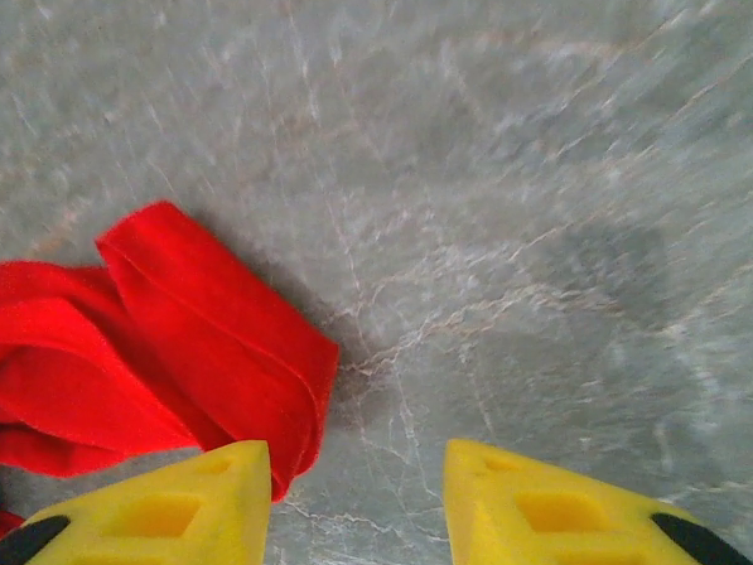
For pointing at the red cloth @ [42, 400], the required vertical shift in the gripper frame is down.
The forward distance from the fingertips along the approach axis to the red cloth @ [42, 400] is 8 cm.
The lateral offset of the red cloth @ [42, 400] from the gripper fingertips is 12 cm to the left.
